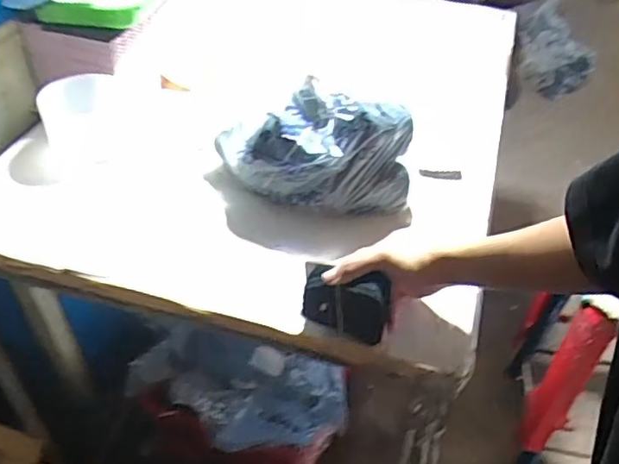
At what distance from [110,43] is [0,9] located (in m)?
0.163

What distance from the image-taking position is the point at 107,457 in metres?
1.430

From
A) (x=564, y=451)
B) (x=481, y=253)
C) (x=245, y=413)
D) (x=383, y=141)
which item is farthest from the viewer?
(x=564, y=451)

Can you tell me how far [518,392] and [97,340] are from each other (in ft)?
3.778

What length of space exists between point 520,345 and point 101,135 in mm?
1201

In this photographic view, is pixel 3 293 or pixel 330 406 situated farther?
pixel 330 406

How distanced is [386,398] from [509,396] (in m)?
1.177

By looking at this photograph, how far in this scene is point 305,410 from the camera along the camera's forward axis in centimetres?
130.4

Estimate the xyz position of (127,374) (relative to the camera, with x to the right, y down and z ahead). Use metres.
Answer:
(-0.428, 0.336, 1.397)

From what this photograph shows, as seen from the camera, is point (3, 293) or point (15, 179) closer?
point (15, 179)

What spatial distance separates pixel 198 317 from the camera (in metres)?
0.714

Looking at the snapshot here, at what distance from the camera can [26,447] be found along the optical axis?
3.760 ft

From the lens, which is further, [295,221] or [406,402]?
[295,221]

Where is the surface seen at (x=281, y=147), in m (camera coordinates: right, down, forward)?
(-0.036, -0.107, 0.750)

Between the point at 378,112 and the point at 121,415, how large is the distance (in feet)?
3.350

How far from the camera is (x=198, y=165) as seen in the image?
1303 mm

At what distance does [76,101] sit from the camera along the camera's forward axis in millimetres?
977

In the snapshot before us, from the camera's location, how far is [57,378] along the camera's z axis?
1.306m

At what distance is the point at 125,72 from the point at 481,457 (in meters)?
1.212

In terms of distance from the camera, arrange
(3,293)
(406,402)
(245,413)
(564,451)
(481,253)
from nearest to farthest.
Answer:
(481,253) → (406,402) → (3,293) → (245,413) → (564,451)

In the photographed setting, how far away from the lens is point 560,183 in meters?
2.691

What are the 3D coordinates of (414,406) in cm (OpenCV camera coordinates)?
(11.8, 19.6, 67.3)

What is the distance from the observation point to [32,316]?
3.992ft
